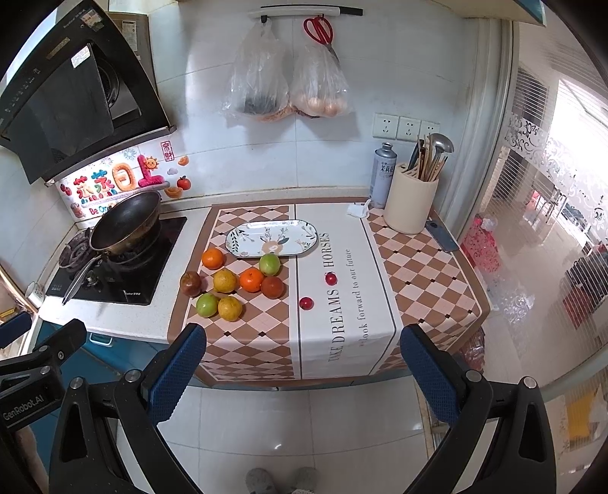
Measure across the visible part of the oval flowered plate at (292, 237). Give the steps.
Physical size ≈ 28.5 cm
Edge pixels: (226, 240), (317, 236)
Apparent size = √((317 − 226)² + (240 − 236)²) = 91 px
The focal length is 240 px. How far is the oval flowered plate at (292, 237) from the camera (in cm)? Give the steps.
Depth = focal length × physical size ÷ apparent size = 240 × 28.5 ÷ 91 = 75.2 cm
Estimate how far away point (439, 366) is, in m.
0.071
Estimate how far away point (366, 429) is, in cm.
93.2
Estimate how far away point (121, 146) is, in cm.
56.0
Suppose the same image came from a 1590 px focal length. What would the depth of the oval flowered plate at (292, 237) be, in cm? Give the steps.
Depth = focal length × physical size ÷ apparent size = 1590 × 28.5 ÷ 91 = 498.0 cm
